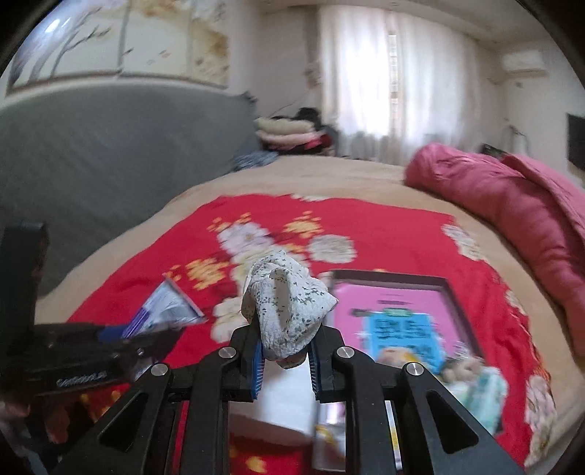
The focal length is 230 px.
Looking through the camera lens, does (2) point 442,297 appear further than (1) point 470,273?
No

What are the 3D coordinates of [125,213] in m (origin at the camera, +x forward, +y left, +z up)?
(0.647, 0.583, 0.133)

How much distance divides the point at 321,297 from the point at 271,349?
33 mm

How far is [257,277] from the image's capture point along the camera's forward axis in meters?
0.12

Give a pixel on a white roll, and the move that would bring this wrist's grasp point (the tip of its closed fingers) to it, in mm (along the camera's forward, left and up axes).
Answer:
(282, 402), offset (23, 6, -87)

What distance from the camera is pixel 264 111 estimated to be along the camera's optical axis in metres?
2.42

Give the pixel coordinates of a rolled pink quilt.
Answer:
(512,197)

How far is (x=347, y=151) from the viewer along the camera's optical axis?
258.8 centimetres

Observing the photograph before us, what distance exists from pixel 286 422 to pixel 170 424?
0.401 ft

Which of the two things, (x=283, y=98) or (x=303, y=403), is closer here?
(x=303, y=403)

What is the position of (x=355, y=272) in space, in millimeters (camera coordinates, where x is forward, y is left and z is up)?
(372, -114, -38)

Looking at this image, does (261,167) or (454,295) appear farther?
(261,167)

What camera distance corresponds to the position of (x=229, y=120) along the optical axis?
1.32 meters

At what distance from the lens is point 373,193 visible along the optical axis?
0.88 m

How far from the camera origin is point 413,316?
0.31 metres

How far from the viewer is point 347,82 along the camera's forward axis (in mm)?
2098

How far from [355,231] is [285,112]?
2528 mm

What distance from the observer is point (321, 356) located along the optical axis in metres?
0.08

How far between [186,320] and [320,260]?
1.133 ft

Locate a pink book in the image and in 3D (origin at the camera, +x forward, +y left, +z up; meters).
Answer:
[395,314], at (0.316, -0.167, -0.101)

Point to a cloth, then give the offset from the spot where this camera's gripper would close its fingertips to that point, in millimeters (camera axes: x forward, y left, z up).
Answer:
[287,311], offset (-31, 2, 9)
